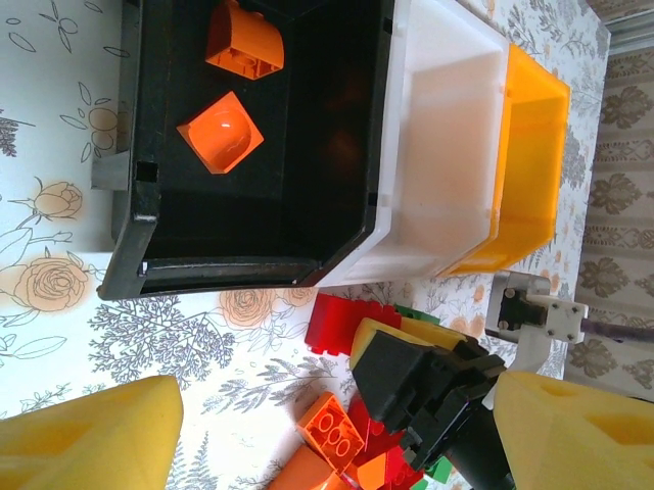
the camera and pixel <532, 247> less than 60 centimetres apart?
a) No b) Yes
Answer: b) Yes
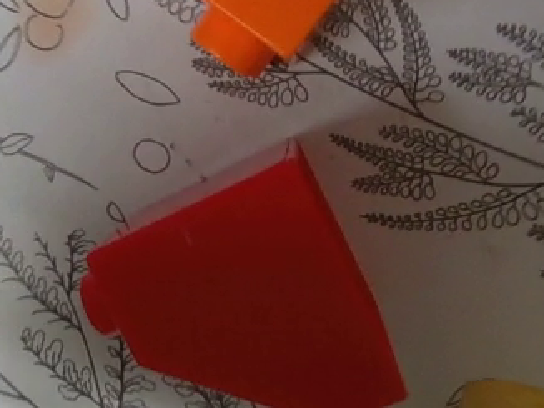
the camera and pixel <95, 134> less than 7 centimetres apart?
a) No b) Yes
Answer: a) No
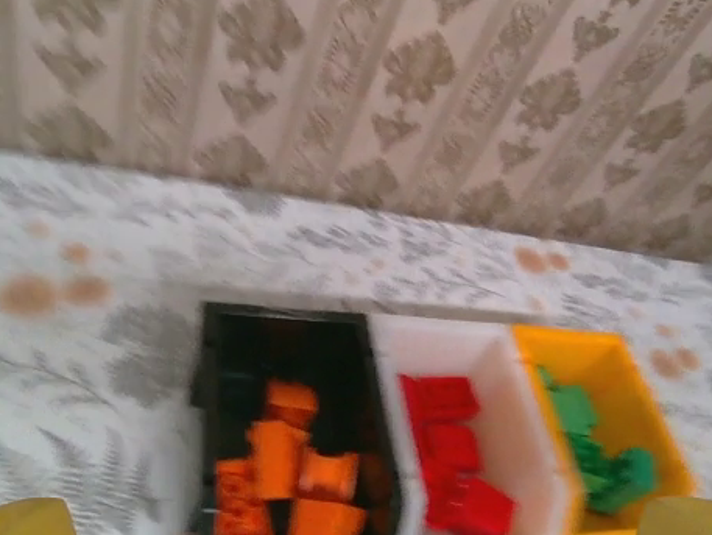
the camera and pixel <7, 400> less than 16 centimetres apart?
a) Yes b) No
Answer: b) No
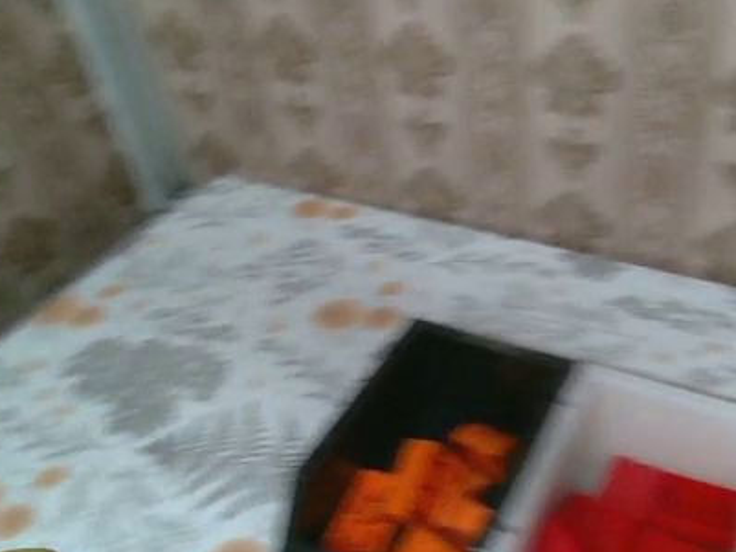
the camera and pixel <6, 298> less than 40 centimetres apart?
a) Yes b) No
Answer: b) No
